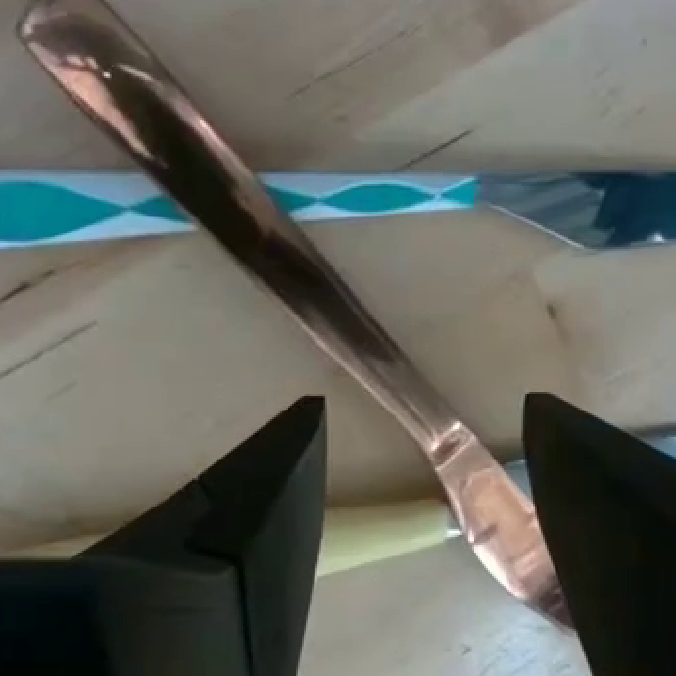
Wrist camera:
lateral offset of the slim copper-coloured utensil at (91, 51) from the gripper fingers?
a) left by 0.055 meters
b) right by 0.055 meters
a
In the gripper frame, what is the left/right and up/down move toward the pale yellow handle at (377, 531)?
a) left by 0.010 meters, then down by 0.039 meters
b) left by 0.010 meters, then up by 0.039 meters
a
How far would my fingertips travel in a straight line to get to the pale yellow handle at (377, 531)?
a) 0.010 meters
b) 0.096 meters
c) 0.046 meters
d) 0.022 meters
c
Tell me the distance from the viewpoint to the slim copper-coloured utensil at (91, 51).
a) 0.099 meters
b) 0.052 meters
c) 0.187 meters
a
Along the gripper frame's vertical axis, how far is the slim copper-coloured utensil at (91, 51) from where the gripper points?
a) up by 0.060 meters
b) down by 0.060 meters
a
